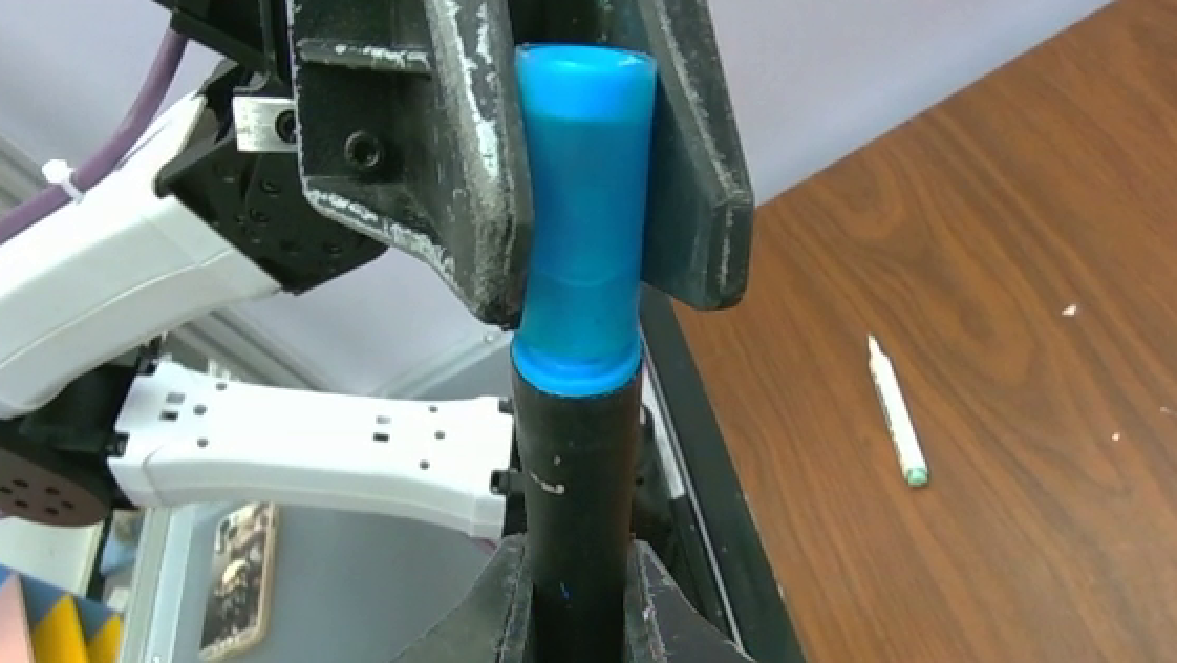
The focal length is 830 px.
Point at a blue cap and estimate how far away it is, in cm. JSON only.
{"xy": [588, 95], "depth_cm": 7.9}
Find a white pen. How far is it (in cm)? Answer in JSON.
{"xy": [882, 372], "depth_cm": 51.3}
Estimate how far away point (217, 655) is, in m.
0.704
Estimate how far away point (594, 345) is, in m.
0.093
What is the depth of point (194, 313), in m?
0.309
